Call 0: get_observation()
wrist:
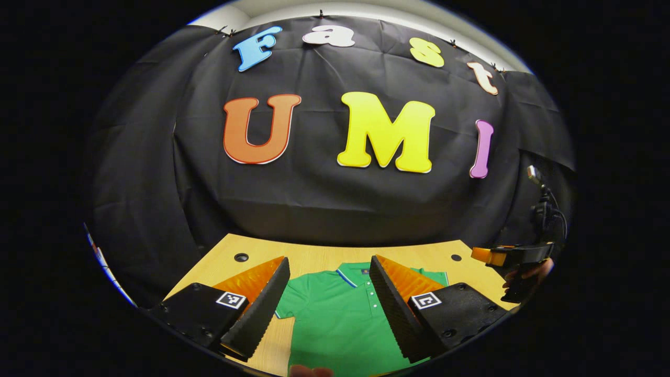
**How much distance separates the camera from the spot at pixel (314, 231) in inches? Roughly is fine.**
Around 23 in

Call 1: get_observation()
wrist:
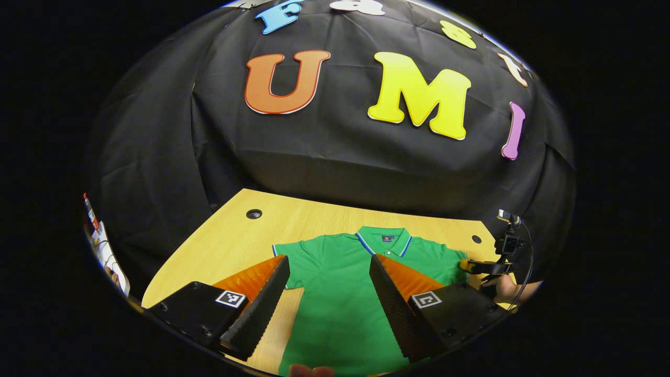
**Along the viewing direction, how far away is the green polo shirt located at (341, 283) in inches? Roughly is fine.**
Around 12 in

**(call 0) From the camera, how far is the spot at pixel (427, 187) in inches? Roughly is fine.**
Around 21 in

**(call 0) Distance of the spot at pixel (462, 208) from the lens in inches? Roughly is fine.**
Around 21 in

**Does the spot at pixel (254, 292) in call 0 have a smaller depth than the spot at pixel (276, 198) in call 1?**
Yes

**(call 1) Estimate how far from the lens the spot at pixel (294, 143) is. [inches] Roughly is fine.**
Around 20 in

